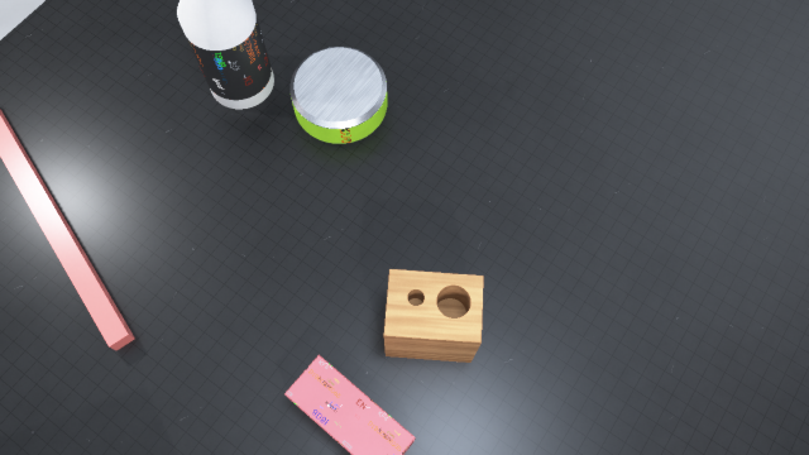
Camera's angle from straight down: 22°
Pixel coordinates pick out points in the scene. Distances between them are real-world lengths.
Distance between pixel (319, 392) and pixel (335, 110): 23.7cm
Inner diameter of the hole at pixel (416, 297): 1.2cm
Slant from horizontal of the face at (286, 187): 0°
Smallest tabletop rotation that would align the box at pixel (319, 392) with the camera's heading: 52°
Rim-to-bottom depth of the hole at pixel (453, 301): 3.4cm
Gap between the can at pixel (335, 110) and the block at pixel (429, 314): 14.6cm
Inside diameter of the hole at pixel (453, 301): 2.4cm
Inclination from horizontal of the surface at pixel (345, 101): 0°
